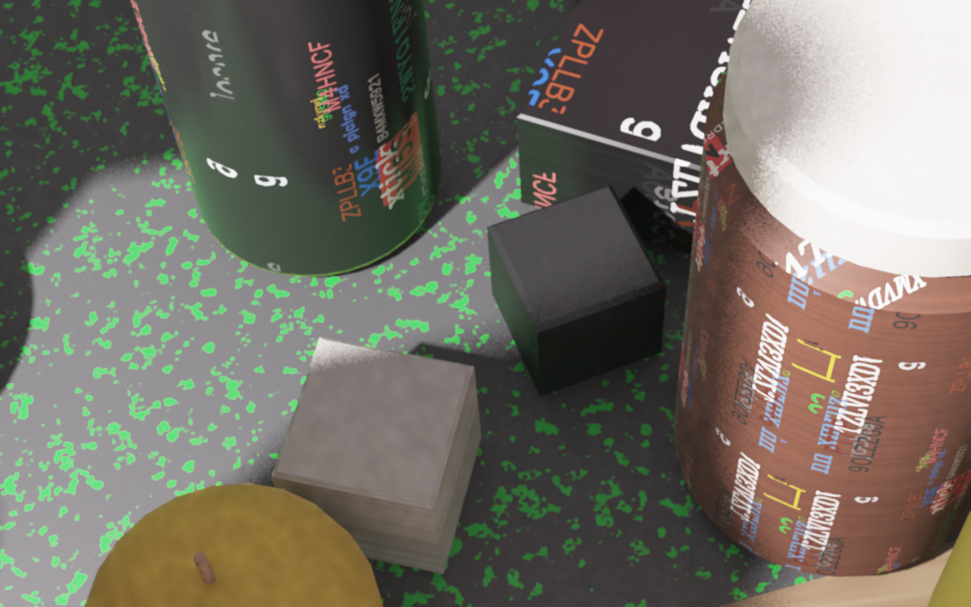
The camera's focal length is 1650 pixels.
Could you estimate how far pixel 711,602 is from the camera?
Answer: ~37.6 cm.
Distance of pixel 788,558 from the lens?
Answer: ~36.9 cm.
Tell me the distance from the viewpoint to pixel 460,511.
Answer: ~38.8 cm.
pixel 532,471 or pixel 869,113 nearer to camera
Answer: Pixel 869,113.
